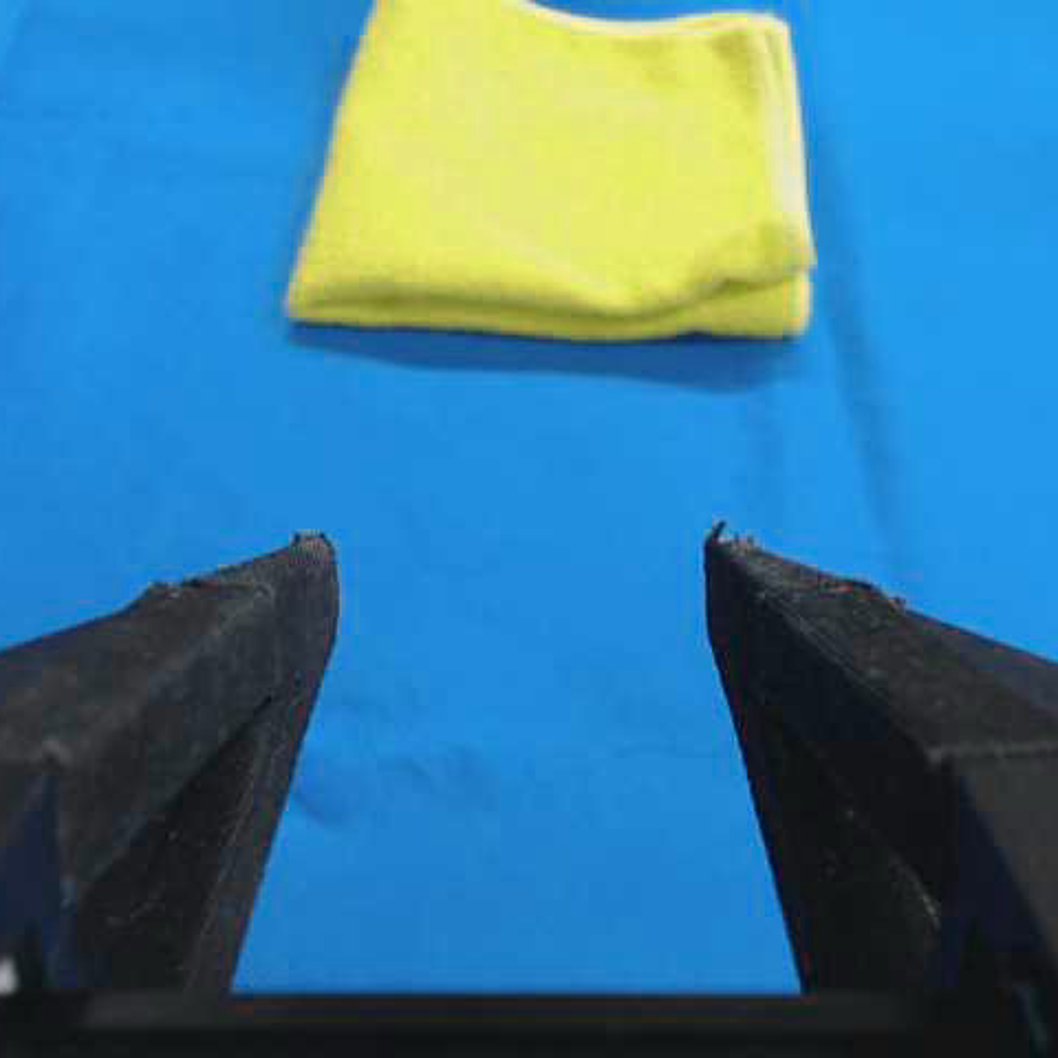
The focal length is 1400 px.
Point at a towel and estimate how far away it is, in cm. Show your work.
Pixel: (552, 175)
Edges: (328, 157), (806, 184)
Span in the image = √((806 - 328)² + (184 - 157)²) = 479 px
True span ≈ 14.4 cm
Depth = focal length · true span / span in the image = 1400 · 14.4 / 479 = 42.1 cm
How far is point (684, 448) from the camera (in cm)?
38.1
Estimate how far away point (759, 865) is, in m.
0.31
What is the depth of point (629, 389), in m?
0.40
